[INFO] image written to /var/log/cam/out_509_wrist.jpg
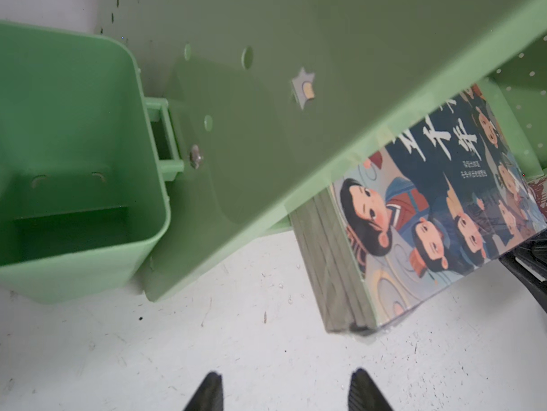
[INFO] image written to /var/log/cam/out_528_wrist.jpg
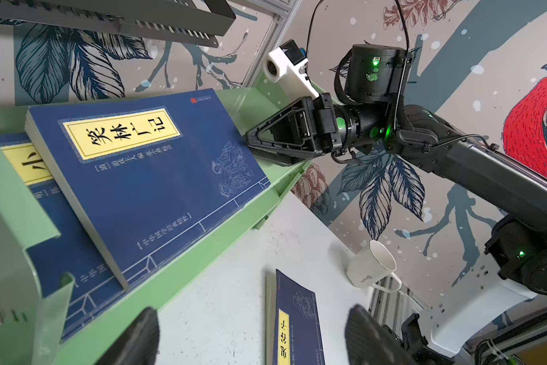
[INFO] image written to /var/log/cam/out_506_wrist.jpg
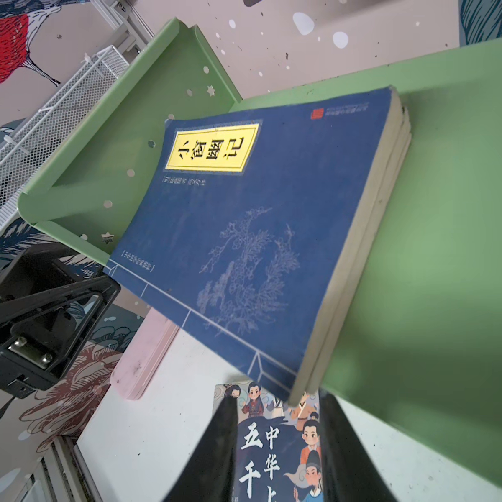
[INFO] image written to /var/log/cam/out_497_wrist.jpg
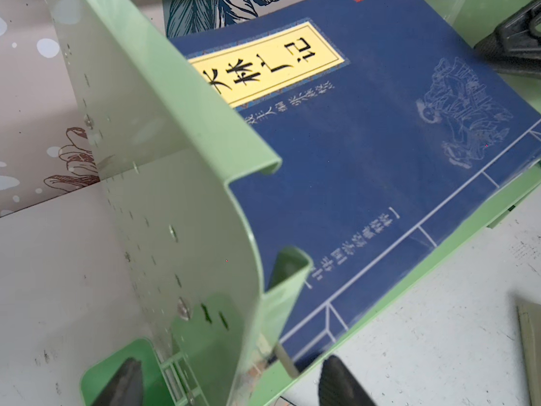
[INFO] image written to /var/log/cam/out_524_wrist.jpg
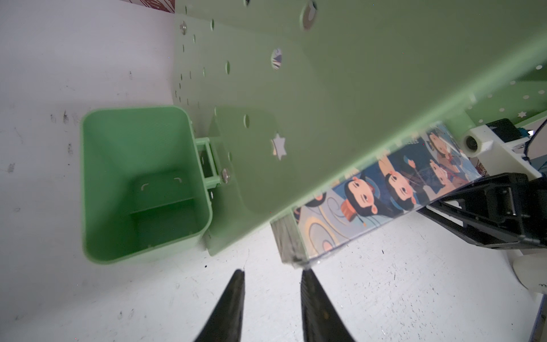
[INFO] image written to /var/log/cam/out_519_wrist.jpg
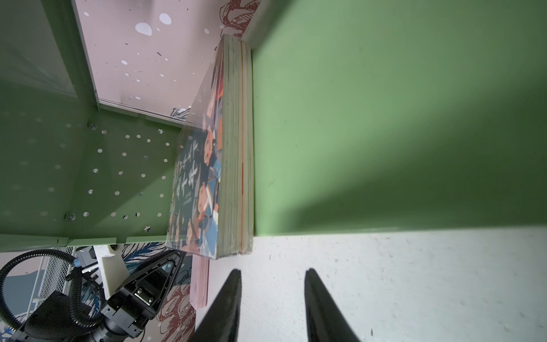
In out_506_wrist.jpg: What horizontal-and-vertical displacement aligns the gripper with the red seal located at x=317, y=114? 2.2 centimetres right / 7.9 centimetres up
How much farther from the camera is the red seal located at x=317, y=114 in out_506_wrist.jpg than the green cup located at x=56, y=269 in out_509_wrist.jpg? 3.8 centimetres
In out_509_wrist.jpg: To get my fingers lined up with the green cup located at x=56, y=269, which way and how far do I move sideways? 7.8 centimetres left
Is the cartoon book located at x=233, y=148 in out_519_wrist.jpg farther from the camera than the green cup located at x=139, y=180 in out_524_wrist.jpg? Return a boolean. false
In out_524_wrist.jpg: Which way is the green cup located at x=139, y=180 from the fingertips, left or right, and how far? 13.5 centimetres left
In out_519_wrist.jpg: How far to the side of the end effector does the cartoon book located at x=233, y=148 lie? 2.7 centimetres left
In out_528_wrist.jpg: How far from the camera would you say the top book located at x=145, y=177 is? 21.2 centimetres
